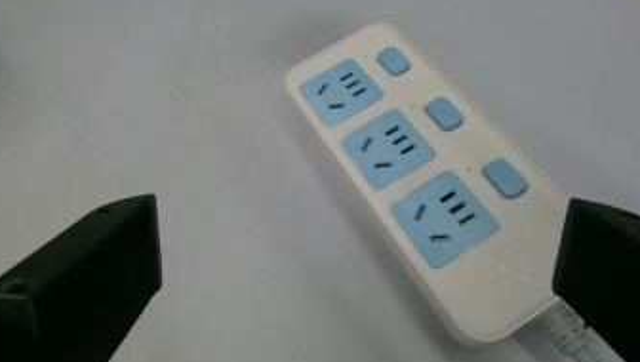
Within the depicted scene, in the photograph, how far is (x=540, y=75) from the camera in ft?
0.766

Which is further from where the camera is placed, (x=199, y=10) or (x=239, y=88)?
(x=199, y=10)

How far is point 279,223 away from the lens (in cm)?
21.8

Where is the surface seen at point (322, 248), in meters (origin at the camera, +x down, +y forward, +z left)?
(0.034, 0.208, -0.001)

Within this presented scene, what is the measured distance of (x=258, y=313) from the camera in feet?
0.654

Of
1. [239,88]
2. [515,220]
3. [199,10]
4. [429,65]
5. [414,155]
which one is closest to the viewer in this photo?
[515,220]

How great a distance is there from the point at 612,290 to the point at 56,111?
32.4cm

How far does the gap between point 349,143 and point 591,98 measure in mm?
136

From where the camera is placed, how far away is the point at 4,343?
5.6 cm

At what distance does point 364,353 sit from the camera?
183 mm

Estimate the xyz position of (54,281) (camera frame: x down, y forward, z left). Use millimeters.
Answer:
(15, 60, 39)

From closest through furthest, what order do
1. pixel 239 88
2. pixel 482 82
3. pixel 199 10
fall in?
1. pixel 482 82
2. pixel 239 88
3. pixel 199 10

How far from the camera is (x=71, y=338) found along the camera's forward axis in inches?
2.51

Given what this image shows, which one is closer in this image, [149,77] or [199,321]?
[199,321]

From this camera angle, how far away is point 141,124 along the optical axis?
266mm

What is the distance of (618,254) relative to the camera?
0.078 metres

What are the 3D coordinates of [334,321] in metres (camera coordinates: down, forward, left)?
(0.065, 0.192, -0.006)

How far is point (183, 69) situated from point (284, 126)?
9.3cm

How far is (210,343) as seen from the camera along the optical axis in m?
0.197

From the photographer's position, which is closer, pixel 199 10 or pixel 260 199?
pixel 260 199

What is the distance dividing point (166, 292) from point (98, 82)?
16.9 cm

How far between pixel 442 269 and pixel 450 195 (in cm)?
3.3
